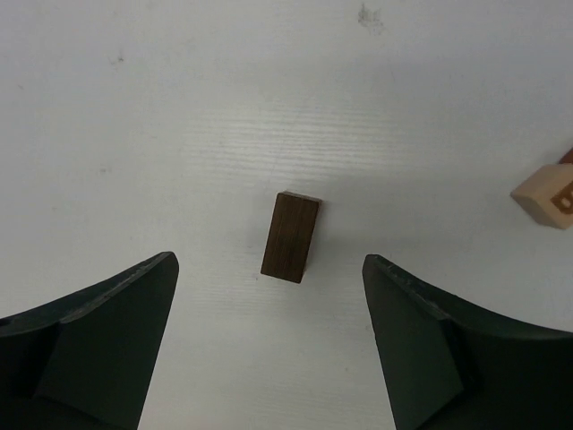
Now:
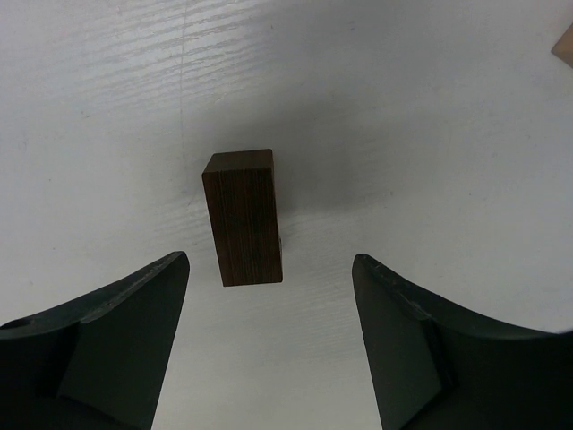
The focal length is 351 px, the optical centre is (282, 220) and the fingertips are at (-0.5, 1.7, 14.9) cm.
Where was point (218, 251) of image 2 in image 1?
[267, 246]
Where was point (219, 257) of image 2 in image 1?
[266, 251]
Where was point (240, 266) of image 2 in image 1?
[277, 260]
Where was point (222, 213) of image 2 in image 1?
[280, 222]
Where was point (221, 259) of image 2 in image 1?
[267, 252]
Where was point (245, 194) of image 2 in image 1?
[298, 214]
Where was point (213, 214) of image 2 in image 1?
[274, 221]
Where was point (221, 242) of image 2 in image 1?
[272, 240]
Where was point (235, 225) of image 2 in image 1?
[284, 232]
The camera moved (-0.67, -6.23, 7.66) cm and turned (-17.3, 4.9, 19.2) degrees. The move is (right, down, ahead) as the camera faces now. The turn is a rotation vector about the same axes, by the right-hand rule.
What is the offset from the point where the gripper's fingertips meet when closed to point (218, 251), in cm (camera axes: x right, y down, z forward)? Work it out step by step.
In image 1: (267, 246)
Lens distortion: small
With the camera's turn undone = (267, 246) rotated by (17.3, -4.9, -19.2) degrees = (228, 149)
Shift in y = 149 − 251 = -102 px
Pixels from centre = 149 − 220 = -71 px
Depth = (focal length × move down − pixels from centre × move ahead) ÷ shift = (351 × (-6.23) − (-71) × 7.66) ÷ (-102) = (-2186.73 − (-543.86)) ÷ (-102) = -1642.87 ÷ (-102) = 16.1 cm
Right of the camera = (x − centre x) × depth ÷ focal length = (218 − 282) × 16.1 ÷ 351 = -2.9 cm
Down from the camera = (y − centre y) × depth ÷ focal length = (251 − 220) × 16.1 ÷ 351 = 1.4 cm
From the fingertips = (right, down, depth) − fingertips = (-2.9, 1.4, 16.1) − (-0.5, 1.7, 14.9) = (-2.4, -0.3, 1.2) cm
Is that point where the fingertips would close? maybe
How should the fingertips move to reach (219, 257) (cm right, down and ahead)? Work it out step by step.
In image 1: (266, 251)
Lens distortion: small
With the camera's turn undone = (266, 251) rotated by (17.3, -4.9, -19.2) degrees = (229, 154)
Shift in y = 154 − 257 = -103 px
Pixels from centre = 154 − 220 = -66 px
Depth = (focal length × move down − pixels from centre × move ahead) ÷ shift = (351 × (-6.23) − (-66) × 7.66) ÷ (-103) = (-2186.73 − (-505.56)) ÷ (-103) = -1681.17 ÷ (-103) = 16.3 cm
Right of the camera = (x − centre x) × depth ÷ focal length = (219 − 282) × 16.3 ÷ 351 = -2.9 cm
Down from the camera = (y − centre y) × depth ÷ focal length = (257 − 220) × 16.3 ÷ 351 = 1.7 cm
From the fingertips = (right, down, depth) − fingertips = (-2.9, 1.7, 16.3) − (-0.5, 1.7, 14.9) = (-2.4, 0.0, 1.4) cm
Is that point where the fingertips would close? maybe
